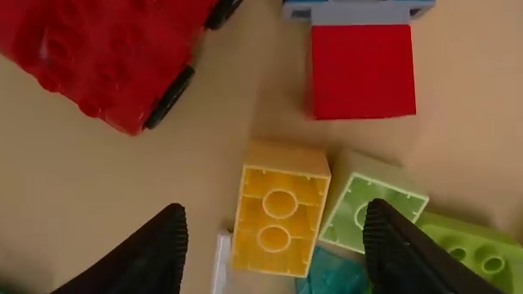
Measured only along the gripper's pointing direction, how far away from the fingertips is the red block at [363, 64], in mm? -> ~33mm
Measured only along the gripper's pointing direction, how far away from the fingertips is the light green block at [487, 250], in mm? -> ~26mm
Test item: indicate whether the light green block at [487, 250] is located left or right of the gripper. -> Right
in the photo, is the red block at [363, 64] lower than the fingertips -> No
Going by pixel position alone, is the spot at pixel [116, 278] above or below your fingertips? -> Below
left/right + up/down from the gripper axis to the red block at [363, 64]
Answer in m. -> Right 0.028m; up 0.035m
